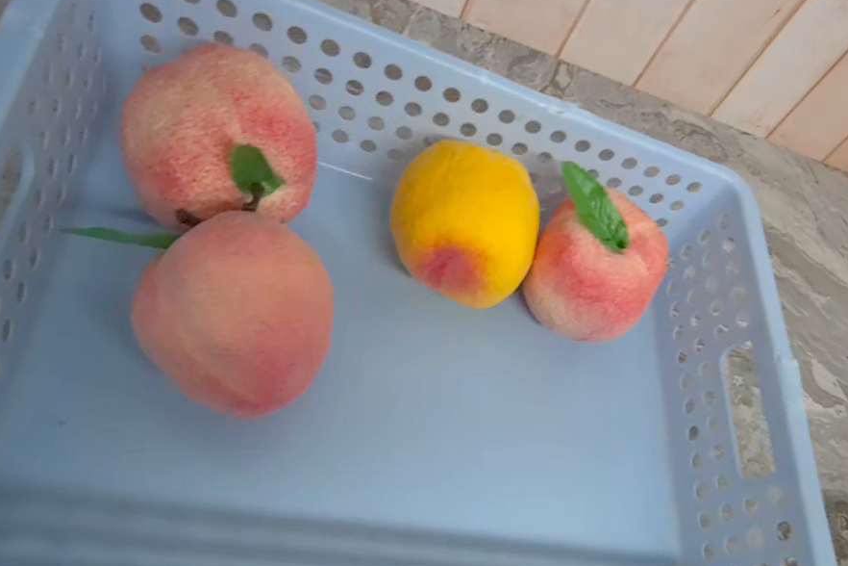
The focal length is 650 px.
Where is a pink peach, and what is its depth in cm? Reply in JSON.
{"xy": [591, 289], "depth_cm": 31.6}
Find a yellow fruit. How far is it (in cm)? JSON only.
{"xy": [463, 209], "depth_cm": 29.3}
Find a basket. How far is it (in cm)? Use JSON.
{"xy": [521, 514], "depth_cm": 31.0}
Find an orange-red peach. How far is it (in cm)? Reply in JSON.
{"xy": [233, 301], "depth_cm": 22.2}
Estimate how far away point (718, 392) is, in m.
0.342
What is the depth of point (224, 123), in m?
0.249
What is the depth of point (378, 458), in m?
0.291
